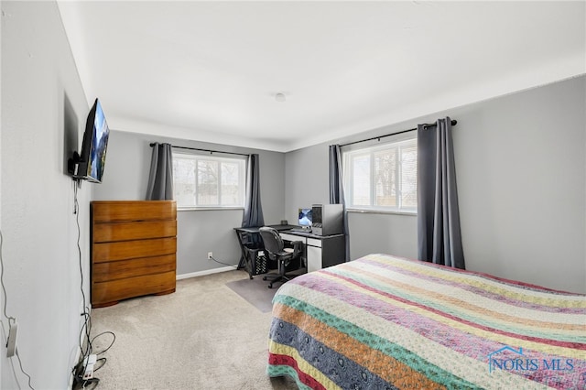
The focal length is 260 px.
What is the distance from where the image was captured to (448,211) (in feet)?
9.00

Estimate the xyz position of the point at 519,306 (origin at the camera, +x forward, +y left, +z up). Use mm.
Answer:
(1627, -1432, -703)

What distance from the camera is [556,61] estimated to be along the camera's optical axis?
6.96 feet

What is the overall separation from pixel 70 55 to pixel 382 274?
276 centimetres

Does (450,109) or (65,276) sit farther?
(450,109)

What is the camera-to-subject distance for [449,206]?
8.95 feet

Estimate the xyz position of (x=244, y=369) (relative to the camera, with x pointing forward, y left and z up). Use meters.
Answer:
(2.00, 0.38, -1.36)

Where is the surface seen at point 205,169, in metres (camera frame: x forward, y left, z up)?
(4.55, 1.55, 0.45)

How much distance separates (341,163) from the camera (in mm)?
4070

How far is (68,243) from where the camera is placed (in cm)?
168

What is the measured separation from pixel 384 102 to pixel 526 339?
8.28ft

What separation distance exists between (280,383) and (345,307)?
83 centimetres

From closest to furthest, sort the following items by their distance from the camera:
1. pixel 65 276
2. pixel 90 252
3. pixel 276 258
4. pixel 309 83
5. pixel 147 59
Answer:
pixel 65 276
pixel 147 59
pixel 309 83
pixel 90 252
pixel 276 258

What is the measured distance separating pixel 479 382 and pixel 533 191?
2.09 metres

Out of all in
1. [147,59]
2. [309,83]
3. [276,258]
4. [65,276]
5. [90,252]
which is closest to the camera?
[65,276]

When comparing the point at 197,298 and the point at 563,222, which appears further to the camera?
the point at 197,298

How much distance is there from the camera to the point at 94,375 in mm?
1925

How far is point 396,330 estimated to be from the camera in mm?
1337

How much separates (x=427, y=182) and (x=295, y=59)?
2.01 m

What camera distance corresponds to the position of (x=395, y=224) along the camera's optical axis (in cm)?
338

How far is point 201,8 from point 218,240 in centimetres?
366

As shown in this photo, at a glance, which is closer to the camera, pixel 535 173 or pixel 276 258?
pixel 535 173

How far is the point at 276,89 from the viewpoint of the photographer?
2.66 meters
